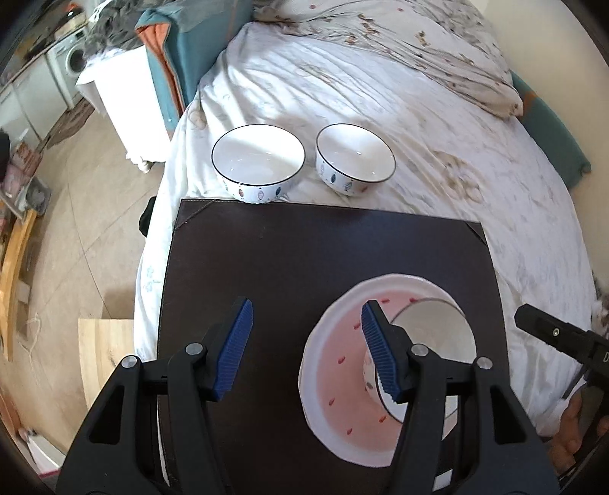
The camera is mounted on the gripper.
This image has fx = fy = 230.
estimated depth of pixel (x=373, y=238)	29.4 cm
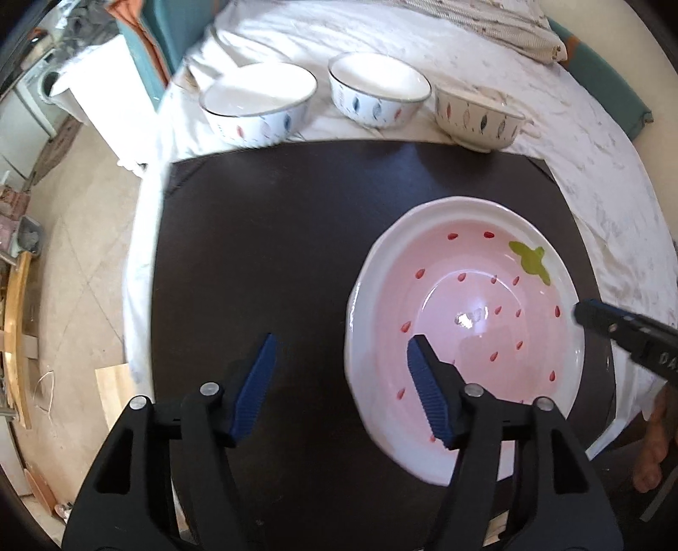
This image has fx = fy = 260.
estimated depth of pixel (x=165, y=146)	21.9 cm
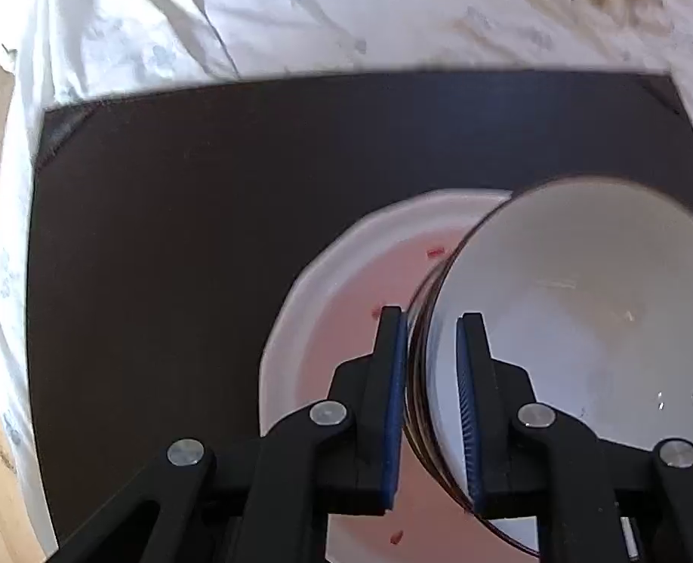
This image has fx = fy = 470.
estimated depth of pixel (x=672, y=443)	6.1 cm
